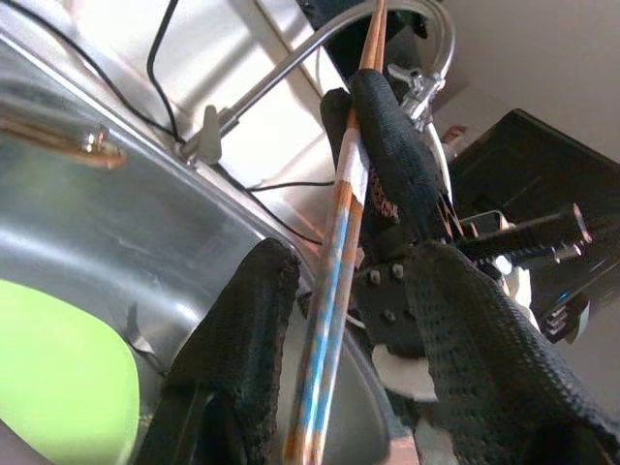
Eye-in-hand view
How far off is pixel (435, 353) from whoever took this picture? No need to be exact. 8 cm
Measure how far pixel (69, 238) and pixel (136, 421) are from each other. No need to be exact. 22 cm
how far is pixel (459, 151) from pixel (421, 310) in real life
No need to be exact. 68 cm
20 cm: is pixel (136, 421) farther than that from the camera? yes
